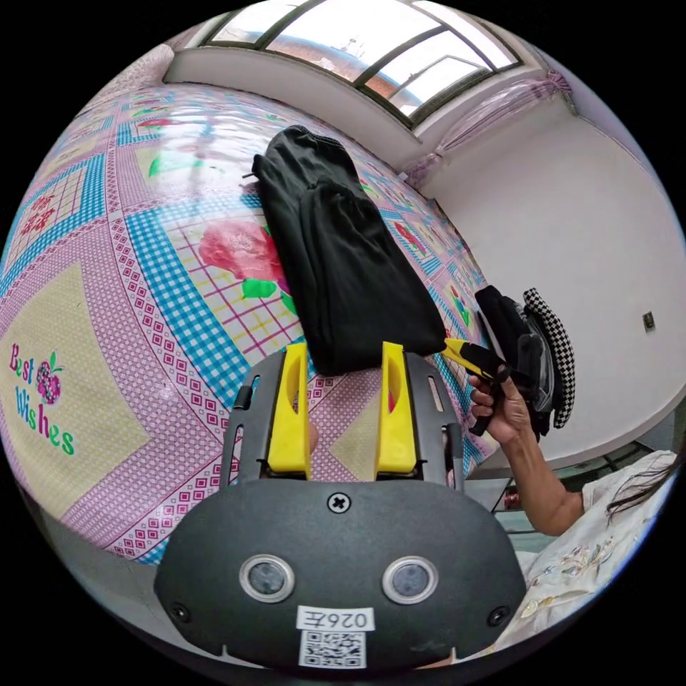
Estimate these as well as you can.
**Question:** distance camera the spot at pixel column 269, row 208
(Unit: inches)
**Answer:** Around 7.6 inches.

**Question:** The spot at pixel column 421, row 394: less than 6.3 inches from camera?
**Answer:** Yes.

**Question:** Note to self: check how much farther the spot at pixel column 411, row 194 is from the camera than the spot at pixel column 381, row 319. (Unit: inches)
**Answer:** Around 31.8 inches.

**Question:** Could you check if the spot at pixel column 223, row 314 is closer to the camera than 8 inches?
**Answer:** Yes.

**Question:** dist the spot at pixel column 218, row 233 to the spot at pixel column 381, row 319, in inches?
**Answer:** Around 7.8 inches.

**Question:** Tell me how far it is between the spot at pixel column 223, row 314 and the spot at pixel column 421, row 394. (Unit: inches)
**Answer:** Around 5.8 inches.

